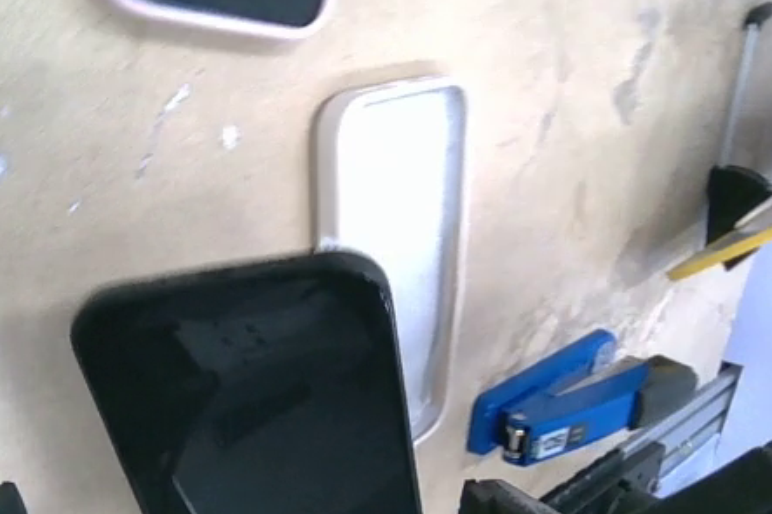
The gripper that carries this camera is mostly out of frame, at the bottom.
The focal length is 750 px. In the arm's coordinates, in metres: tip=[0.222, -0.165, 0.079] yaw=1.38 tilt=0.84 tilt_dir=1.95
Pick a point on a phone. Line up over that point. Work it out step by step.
Phone: at (265, 415)
Where the gripper would land: (135, 428)
Offset right in the picture: about 0.021 m
Offset up in the picture: about 0.004 m
Picture right, in the arm's axes = (cos(yaw), sin(yaw)) = (cos(1.38), sin(1.38)) = (0.190, 0.982)
Picture up, in the arm's axes = (-sin(yaw), cos(yaw)) = (-0.982, 0.190)
Move = offset right * picture right + offset up * picture up = 0.021 * (0.190, 0.982) + 0.004 * (-0.982, 0.190) = (0.000, 0.021) m
Target = tip + move = (0.222, -0.165) + (0.000, 0.021) = (0.222, -0.144) m
Distance to move = sqrt(0.000^2 + 0.021^2) = 0.021 m
Lined up before moving (within 0.02 m)? 0.021 >= 0.02, so no
